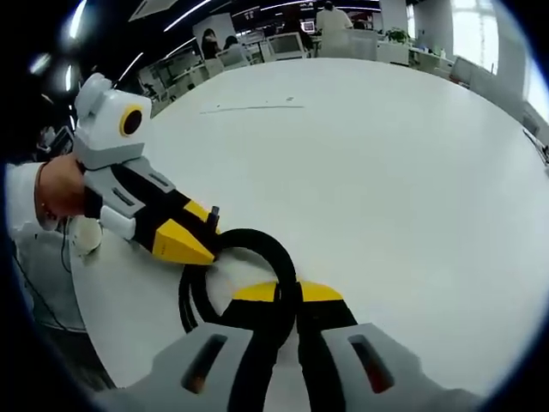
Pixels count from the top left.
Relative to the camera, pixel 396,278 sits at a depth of 111 mm.
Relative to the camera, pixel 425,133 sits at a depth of 204 mm.
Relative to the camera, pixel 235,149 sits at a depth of 253 mm.
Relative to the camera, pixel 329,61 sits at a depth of 574 mm.
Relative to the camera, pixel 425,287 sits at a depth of 98 mm.
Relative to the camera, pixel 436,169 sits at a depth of 161 mm.
